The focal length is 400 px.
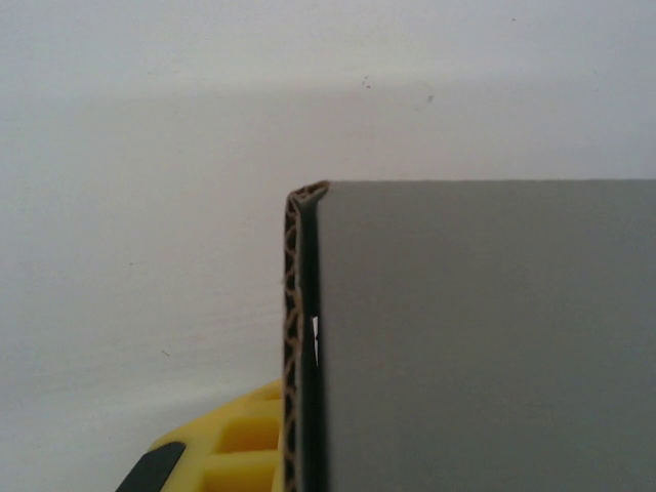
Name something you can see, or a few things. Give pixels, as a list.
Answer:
- grey corrugated cardboard box (482, 338)

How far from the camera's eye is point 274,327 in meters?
0.182

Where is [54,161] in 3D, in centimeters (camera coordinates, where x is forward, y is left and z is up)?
(18.9, 12.8, 4.0)

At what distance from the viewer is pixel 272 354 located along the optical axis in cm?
17.9

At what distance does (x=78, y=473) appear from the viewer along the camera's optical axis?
0.512 ft

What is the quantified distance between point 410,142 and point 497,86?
0.072 metres

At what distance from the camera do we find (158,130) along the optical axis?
0.657 feet

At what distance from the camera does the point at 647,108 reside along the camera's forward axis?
0.824ft

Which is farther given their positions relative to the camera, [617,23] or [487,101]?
[617,23]

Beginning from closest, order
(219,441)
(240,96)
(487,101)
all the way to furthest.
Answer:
1. (219,441)
2. (240,96)
3. (487,101)

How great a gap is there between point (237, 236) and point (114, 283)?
0.190ft

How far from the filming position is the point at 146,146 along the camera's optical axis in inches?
7.77

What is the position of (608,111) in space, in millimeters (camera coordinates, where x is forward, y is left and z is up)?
(246, -176, 83)

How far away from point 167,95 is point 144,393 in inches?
5.70

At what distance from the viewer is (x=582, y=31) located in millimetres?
261

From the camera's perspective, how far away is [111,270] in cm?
17.9

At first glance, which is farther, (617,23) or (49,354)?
(617,23)

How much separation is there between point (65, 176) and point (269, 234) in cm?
9.9
